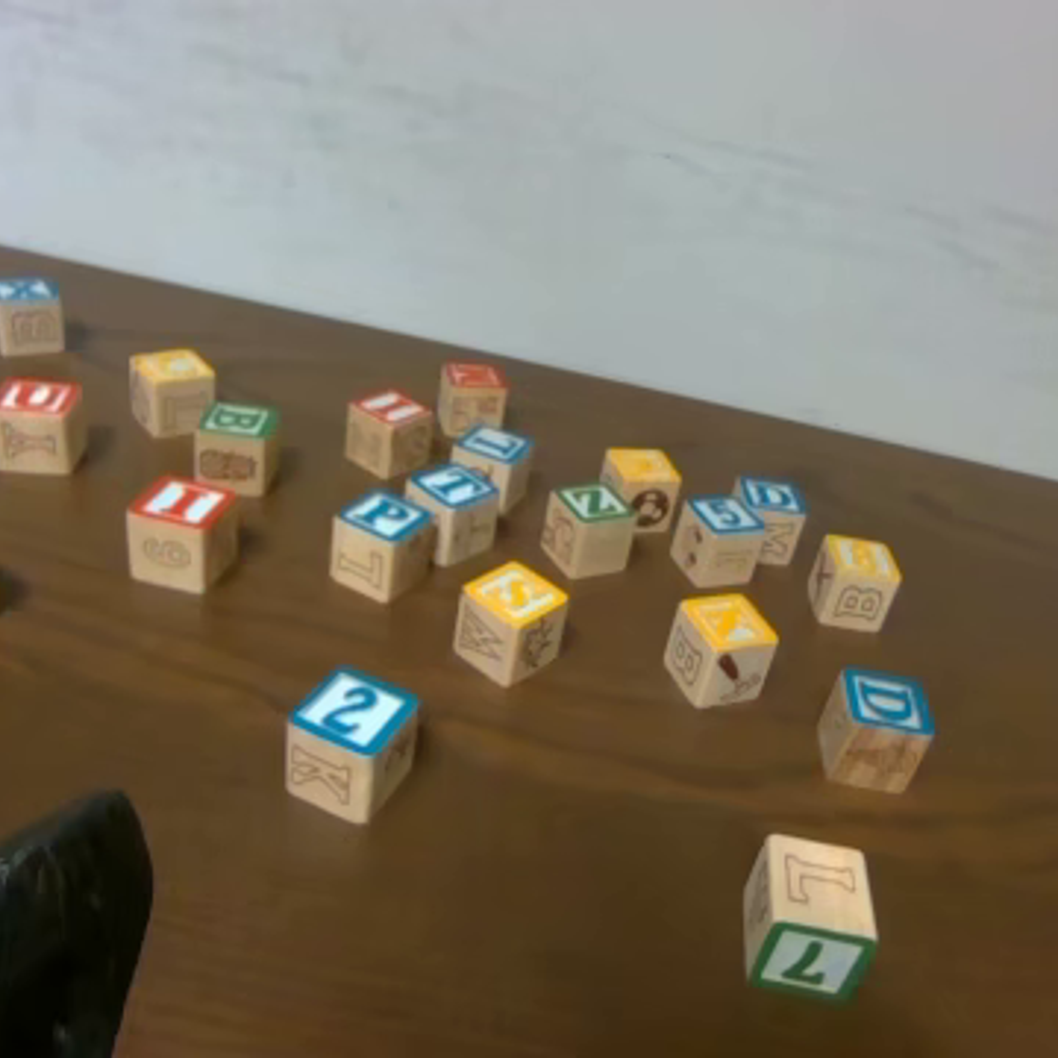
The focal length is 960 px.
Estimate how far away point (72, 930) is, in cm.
8.0
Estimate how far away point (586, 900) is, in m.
0.29
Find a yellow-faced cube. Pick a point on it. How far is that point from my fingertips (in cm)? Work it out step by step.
Where the fingertips would meet: at (611, 875), depth ≈ 9.5 cm
Yellow-faced cube: at (515, 606), depth ≈ 34.9 cm
Forward = object depth - fingertip depth = 34.9 - 9.5 = 25.4 cm
Right of the fingertips ≈ -3.6 cm
Down from the fingertips ≈ -0.5 cm
Total distance = √(forward² + right² + down²) = √(25.4² + (-3.6)² + (-0.5)²) = 25.7 cm
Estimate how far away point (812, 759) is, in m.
0.36
